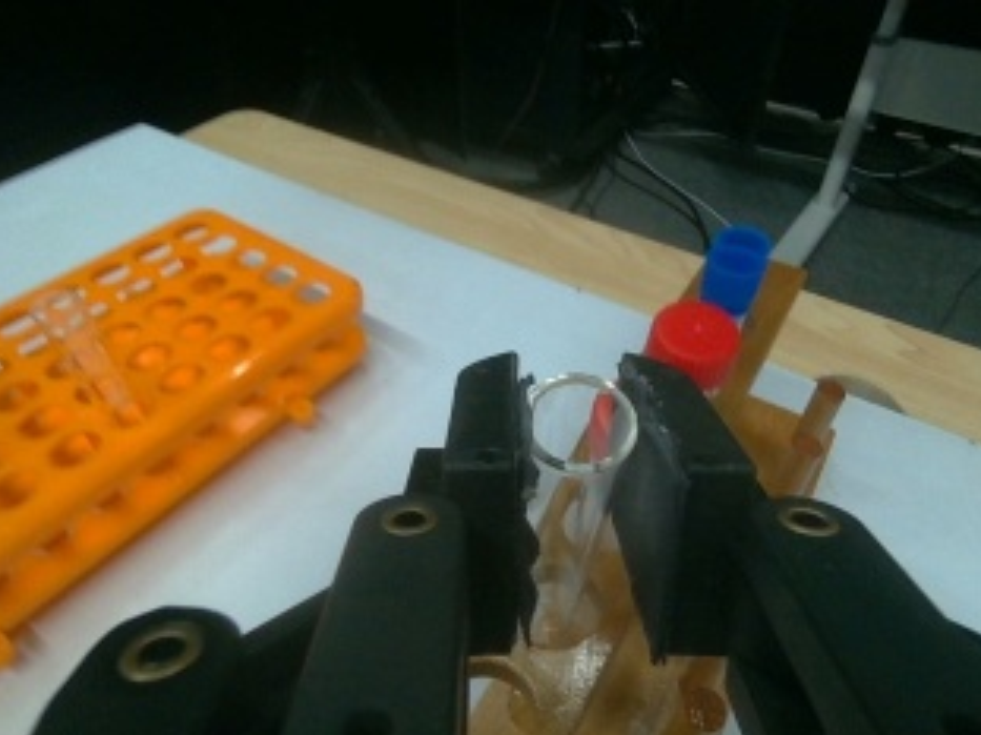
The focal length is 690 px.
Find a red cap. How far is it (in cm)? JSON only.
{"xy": [695, 339], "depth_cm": 15.8}
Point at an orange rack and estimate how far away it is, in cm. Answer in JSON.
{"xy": [26, 440], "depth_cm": 24.5}
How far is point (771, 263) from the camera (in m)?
0.255
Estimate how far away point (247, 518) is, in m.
0.278
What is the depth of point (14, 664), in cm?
23.7
